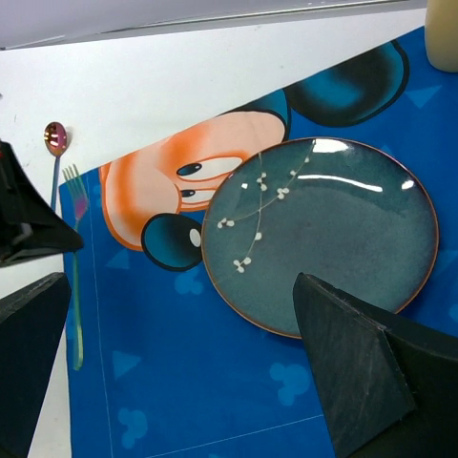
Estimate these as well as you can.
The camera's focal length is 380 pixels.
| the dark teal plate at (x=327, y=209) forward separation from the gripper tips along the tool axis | 18.1 cm |
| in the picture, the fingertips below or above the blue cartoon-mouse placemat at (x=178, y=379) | above |
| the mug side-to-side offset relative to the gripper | right by 26.5 cm |
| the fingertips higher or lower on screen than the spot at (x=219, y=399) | higher |
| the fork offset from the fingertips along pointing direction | 34.4 cm |
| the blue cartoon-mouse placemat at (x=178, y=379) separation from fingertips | 24.6 cm |
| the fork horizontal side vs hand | left |
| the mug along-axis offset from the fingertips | 30.3 cm |
